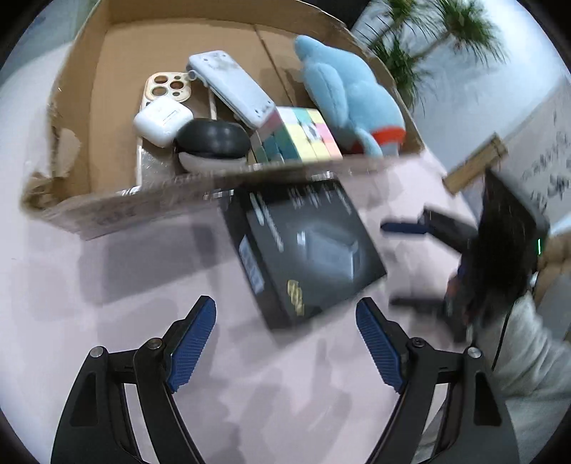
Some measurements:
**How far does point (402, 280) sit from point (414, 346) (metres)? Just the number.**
0.189

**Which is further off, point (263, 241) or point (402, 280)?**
point (402, 280)

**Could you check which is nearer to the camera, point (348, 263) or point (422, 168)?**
point (348, 263)

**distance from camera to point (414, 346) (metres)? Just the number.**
0.065

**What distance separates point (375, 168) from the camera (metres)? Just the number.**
0.248

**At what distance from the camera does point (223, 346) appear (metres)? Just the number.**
0.134

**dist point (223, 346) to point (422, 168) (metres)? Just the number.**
0.528

